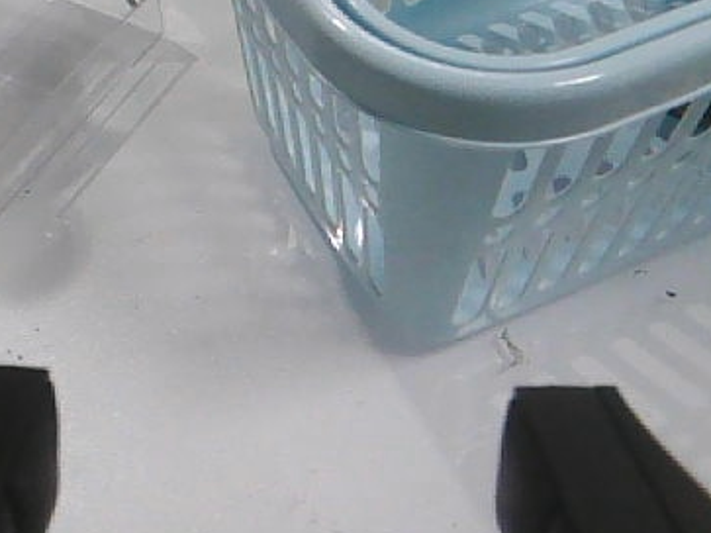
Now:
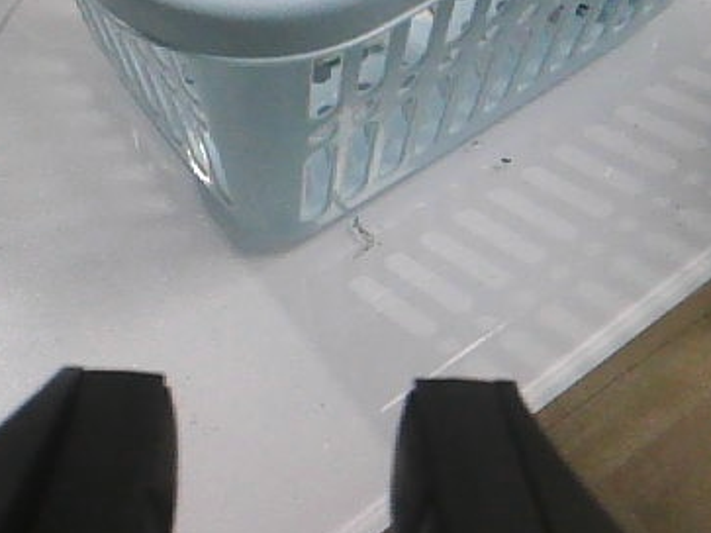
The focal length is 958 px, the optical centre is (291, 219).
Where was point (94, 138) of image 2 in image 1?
[243, 211]
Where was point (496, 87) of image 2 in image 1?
[675, 215]
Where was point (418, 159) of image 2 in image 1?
[579, 278]
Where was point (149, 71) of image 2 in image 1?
[321, 148]
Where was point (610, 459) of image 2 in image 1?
out of view
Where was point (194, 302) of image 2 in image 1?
[326, 393]
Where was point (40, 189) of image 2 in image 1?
[183, 254]
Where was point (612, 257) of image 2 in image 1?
out of view
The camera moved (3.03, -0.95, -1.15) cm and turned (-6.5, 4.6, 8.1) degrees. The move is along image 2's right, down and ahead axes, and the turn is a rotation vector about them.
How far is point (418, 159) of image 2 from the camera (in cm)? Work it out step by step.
In image 1: (579, 278)
Lens distortion: small
Corrected for the turn = (579, 278) rotated by (6.5, -4.6, -8.1) degrees = (495, 134)
Parallax in x = 495 - 418 = 77 px
Pixels from centre = 495 - 291 = 204 px
Depth = (focal length * move right - pixels from centre * move ahead) / parallax = (958 * 3.03 - 204 * (-1.15)) / 77 = (2902.74 - (-234.6)) / 77 = 3137.34 / 77 = 40.7 cm
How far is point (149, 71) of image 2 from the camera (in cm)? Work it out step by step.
In image 1: (321, 148)
Lens distortion: small
Corrected for the turn = (321, 148) rotated by (6.5, -4.6, -8.1) degrees = (226, 39)
Parallax in x = 226 - 149 = 77 px
Pixels from centre = 226 - 291 = -65 px
Depth = (focal length * move right - pixels from centre * move ahead) / parallax = (958 * 3.03 - (-65) * (-1.15)) / 77 = (2902.74 - 74.75) / 77 = 2827.99 / 77 = 36.7 cm
